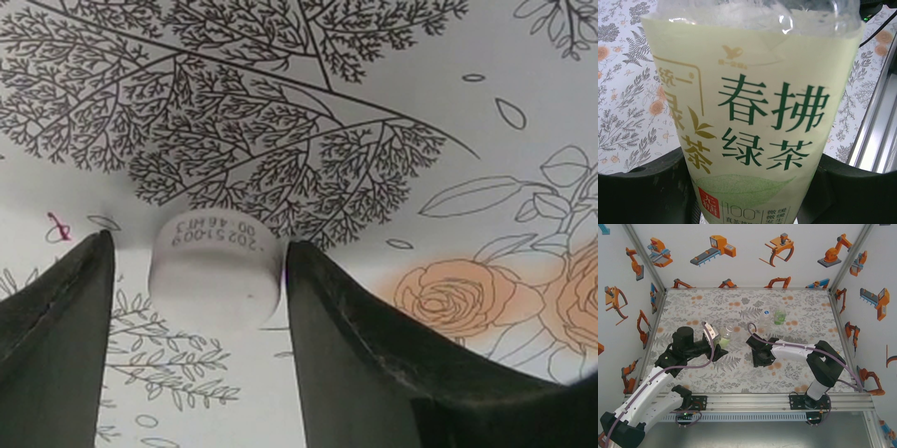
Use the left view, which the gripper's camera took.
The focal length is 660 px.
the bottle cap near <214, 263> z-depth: 0.137 m
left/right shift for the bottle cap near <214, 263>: right 0.004 m
